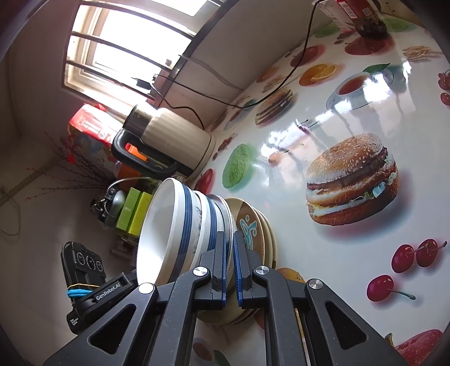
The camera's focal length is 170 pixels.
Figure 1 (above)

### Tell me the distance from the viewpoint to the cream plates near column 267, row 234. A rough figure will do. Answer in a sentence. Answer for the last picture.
Seen from the camera, the cream plates near column 267, row 234 lies at a depth of 15 cm.

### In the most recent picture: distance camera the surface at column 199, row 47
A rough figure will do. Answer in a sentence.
The surface at column 199, row 47 lies at roughly 37 cm from the camera.

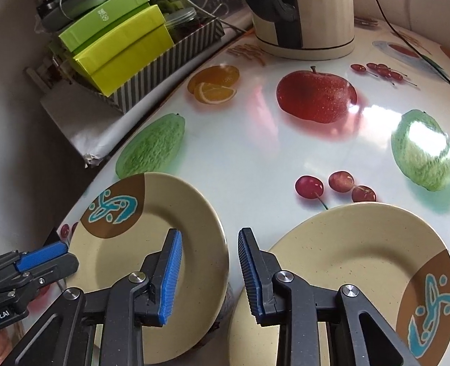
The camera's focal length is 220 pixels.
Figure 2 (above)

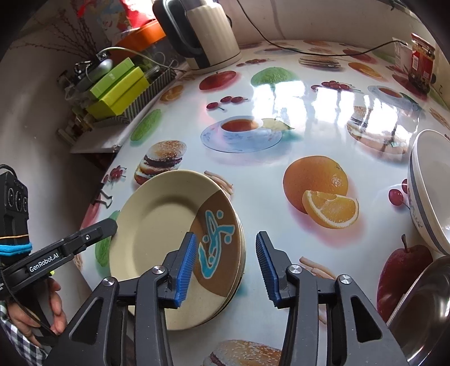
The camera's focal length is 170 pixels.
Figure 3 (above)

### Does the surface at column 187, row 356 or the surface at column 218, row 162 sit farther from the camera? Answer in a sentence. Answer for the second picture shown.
Comparing how far the surface at column 187, row 356 and the surface at column 218, row 162 are from the camera, the farther is the surface at column 218, row 162.

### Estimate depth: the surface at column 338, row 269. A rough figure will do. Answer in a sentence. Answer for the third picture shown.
The surface at column 338, row 269 is at a depth of 11 cm.

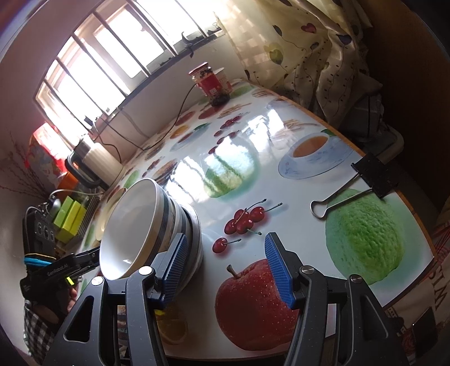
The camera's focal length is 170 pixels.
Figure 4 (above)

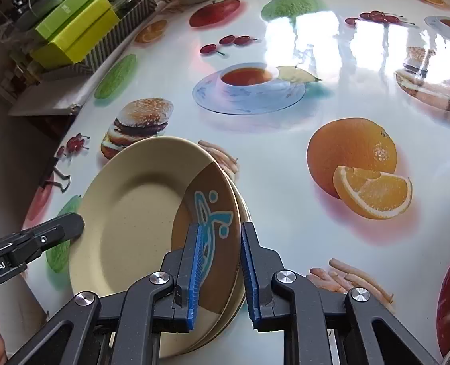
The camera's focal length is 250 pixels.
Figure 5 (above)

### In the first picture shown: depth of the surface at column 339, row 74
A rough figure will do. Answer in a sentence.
From where the picture was taken, the surface at column 339, row 74 is about 16 cm away.

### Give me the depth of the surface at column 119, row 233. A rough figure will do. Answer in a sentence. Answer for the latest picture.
The depth of the surface at column 119, row 233 is 16 cm.

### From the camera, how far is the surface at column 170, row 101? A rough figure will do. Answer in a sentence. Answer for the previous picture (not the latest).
The surface at column 170, row 101 sits 63 cm from the camera.

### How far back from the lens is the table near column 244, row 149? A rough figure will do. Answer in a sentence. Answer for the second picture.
Relative to the camera, the table near column 244, row 149 sits at a depth of 18 cm.

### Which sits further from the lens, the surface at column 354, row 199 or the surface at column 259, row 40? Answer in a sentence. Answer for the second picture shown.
Of the surface at column 259, row 40 and the surface at column 354, row 199, the more distant from the viewpoint is the surface at column 259, row 40.

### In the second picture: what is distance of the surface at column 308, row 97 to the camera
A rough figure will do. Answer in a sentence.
The depth of the surface at column 308, row 97 is 19 cm.

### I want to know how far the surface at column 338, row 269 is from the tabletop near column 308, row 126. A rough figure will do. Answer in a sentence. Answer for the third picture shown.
A string stretched from the surface at column 338, row 269 to the tabletop near column 308, row 126 would measure 16 cm.

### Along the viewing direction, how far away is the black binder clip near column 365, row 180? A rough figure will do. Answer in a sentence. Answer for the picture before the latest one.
The estimated depth of the black binder clip near column 365, row 180 from the camera is 13 cm.

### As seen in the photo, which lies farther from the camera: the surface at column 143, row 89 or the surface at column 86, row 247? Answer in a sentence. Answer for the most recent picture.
Between the surface at column 143, row 89 and the surface at column 86, row 247, the one lying at greater depth is the surface at column 143, row 89.

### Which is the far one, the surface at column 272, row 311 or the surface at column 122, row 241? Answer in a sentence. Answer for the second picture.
Depth comparison of the surface at column 272, row 311 and the surface at column 122, row 241: the farther is the surface at column 122, row 241.

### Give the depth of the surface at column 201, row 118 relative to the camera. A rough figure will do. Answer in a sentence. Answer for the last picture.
The surface at column 201, row 118 lies at roughly 21 cm from the camera.

